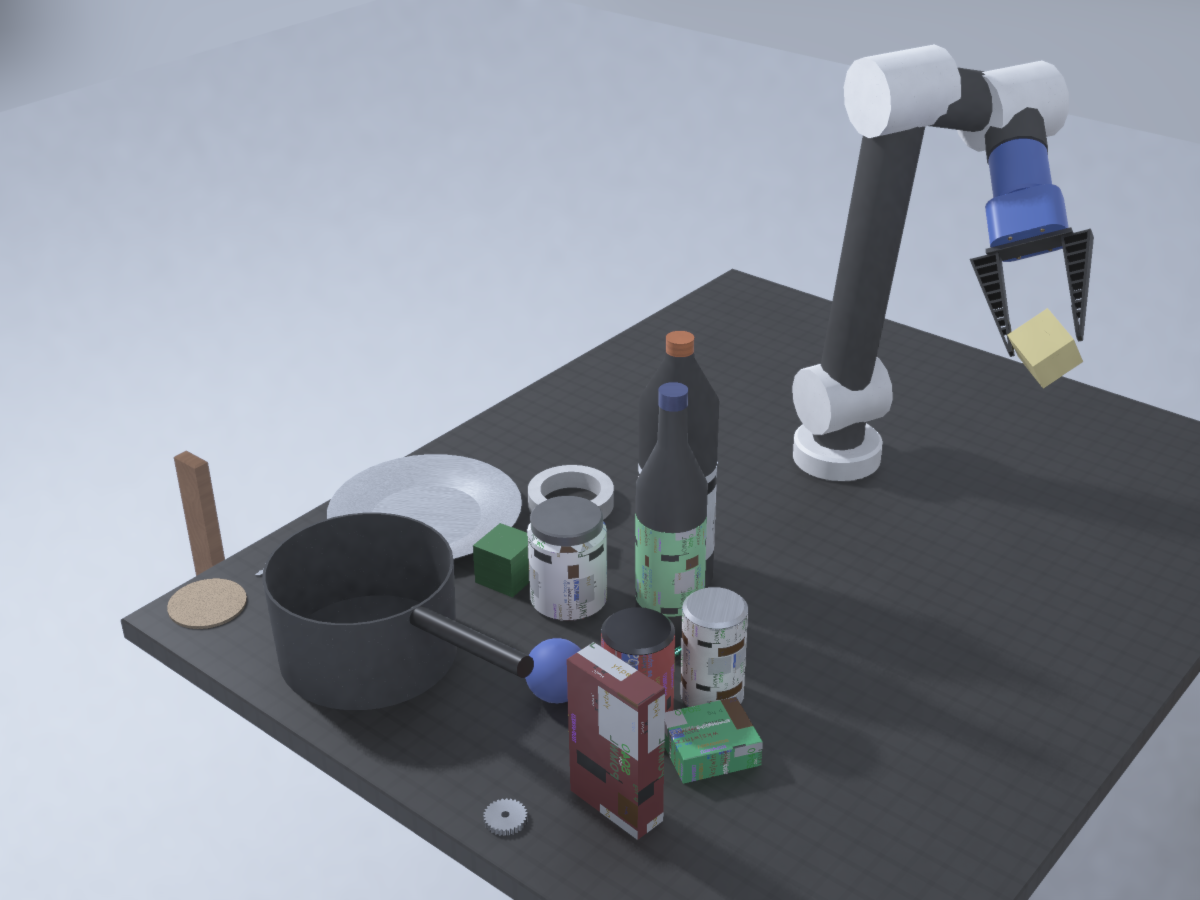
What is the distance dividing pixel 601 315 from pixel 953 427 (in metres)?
2.376

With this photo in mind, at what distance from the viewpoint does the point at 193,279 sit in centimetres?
457.3

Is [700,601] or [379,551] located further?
[379,551]

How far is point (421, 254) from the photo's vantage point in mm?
4709

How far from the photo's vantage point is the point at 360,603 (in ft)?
5.635

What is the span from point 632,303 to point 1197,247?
5.897 feet

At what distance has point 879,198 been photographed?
67.09 inches

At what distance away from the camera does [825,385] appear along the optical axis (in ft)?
6.120

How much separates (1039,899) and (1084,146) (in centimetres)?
360.4

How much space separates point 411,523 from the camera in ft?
5.465

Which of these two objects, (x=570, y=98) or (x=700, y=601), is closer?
(x=700, y=601)

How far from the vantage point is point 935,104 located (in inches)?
64.19

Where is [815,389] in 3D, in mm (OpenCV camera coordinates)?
(269, -76, 1885)

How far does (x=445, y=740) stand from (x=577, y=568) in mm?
243

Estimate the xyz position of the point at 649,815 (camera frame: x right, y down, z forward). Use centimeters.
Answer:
(4.6, 34.2, 141.1)

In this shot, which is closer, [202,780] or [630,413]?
[630,413]

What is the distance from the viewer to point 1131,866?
256.6cm
